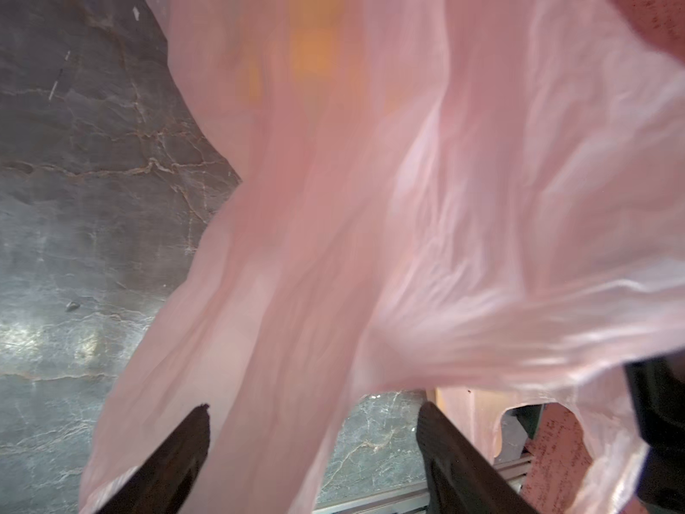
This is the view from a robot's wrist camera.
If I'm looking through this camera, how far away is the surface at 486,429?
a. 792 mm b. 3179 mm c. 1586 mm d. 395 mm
d.
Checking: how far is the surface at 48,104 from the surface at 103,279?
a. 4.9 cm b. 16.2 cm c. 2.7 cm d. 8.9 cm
d.
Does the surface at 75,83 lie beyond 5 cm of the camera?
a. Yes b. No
a.
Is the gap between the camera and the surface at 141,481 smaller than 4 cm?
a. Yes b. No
b.
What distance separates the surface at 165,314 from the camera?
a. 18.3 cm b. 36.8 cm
a.
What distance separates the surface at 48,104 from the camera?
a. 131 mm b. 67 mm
a.
